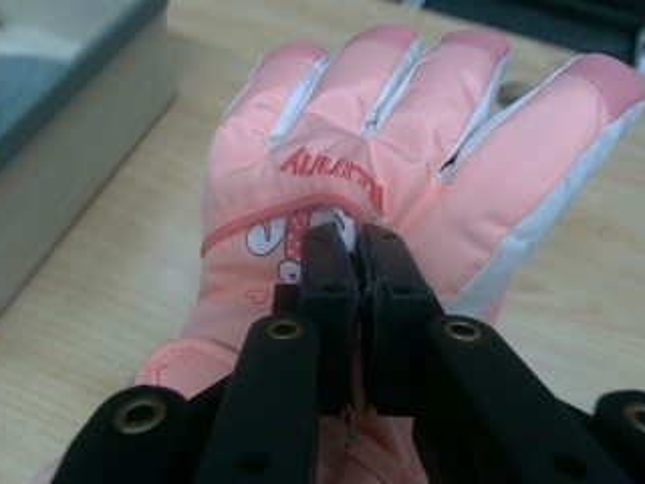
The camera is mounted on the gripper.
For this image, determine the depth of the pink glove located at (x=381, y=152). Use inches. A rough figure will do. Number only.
5
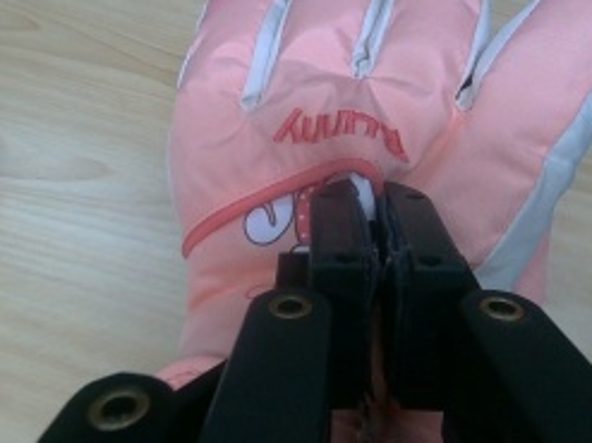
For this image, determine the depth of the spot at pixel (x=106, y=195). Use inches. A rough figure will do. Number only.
8
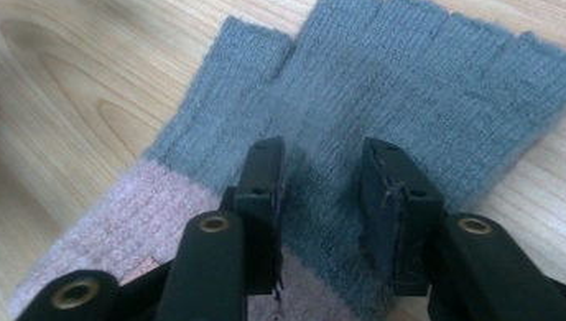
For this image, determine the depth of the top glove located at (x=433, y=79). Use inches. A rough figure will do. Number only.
4
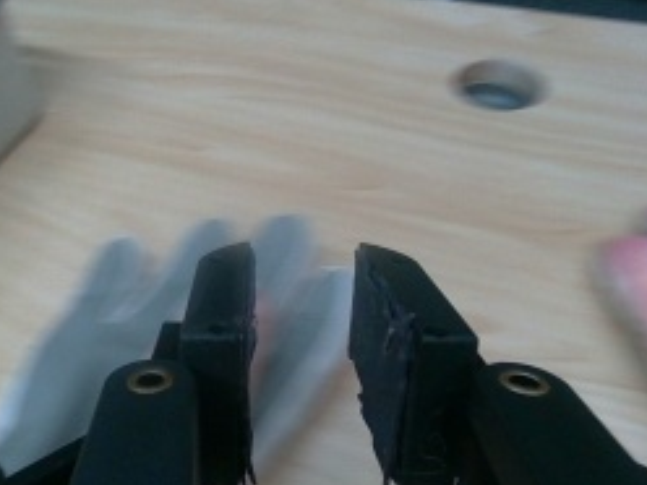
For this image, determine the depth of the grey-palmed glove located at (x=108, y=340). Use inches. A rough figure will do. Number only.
9
